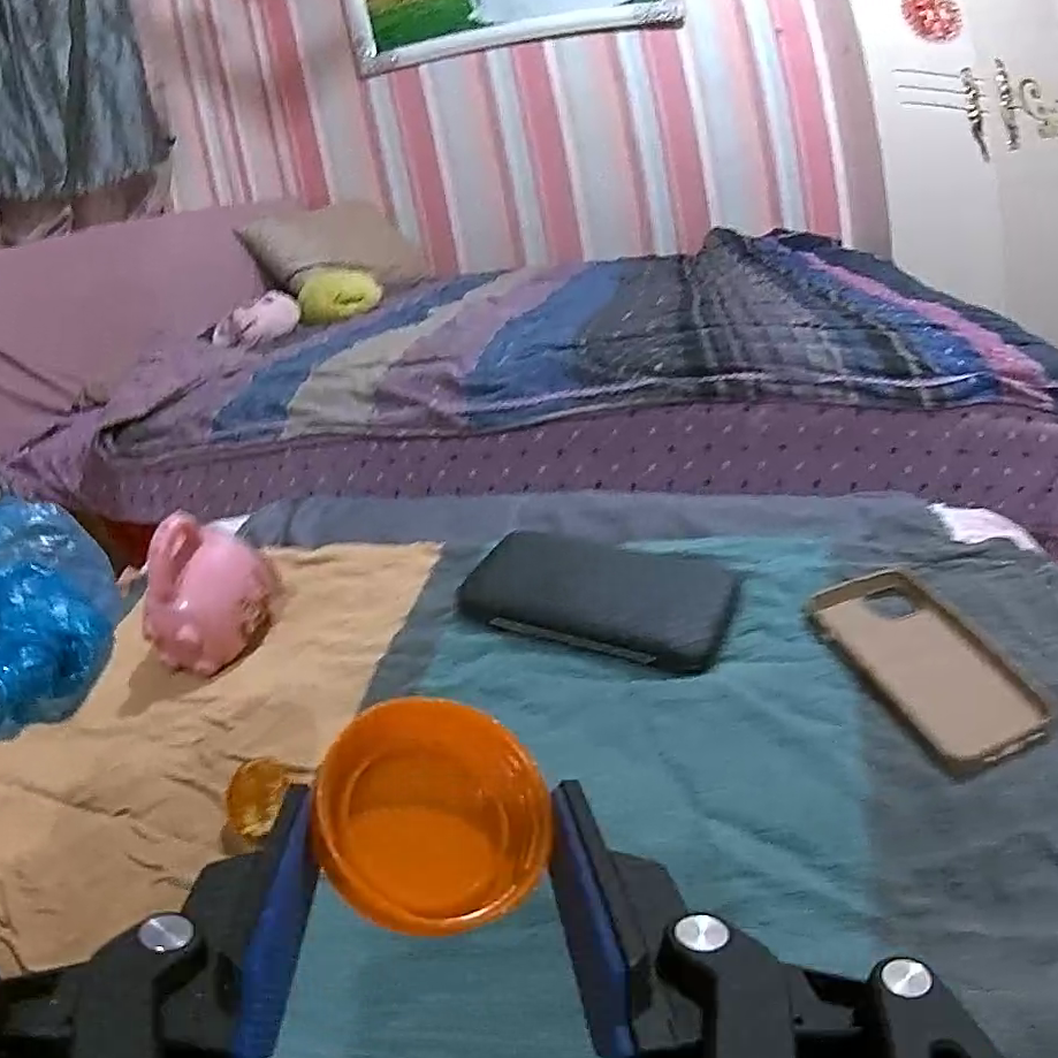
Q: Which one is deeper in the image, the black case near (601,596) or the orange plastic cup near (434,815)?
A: the black case
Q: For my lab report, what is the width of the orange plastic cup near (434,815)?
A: 38 mm
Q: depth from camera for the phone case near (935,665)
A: 279 mm
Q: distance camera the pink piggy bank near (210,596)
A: 399 mm
